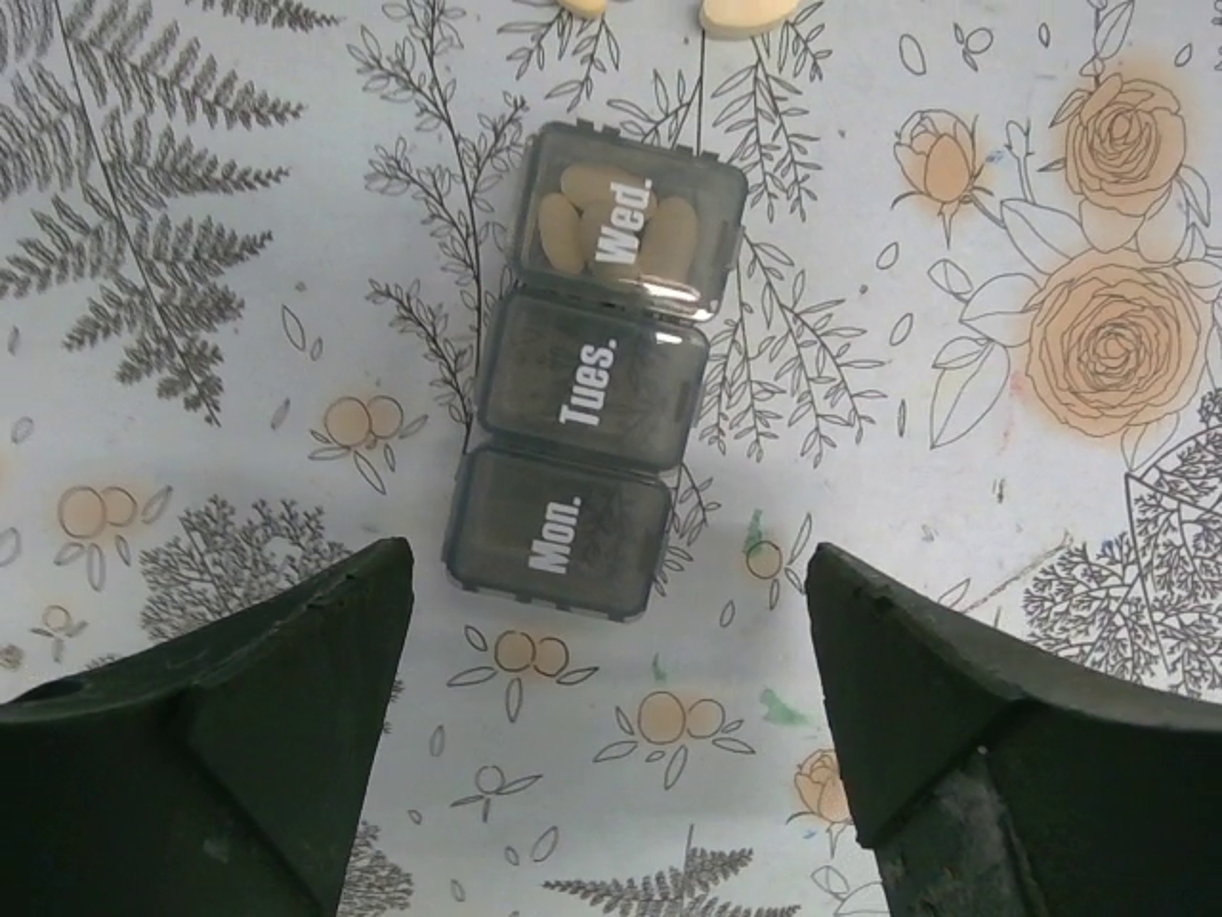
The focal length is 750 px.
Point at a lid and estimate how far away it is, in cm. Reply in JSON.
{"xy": [625, 220], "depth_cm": 13.0}
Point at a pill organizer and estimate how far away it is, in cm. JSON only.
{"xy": [600, 383], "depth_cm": 13.4}
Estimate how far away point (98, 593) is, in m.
0.159
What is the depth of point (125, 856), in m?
0.065
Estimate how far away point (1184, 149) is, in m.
0.155
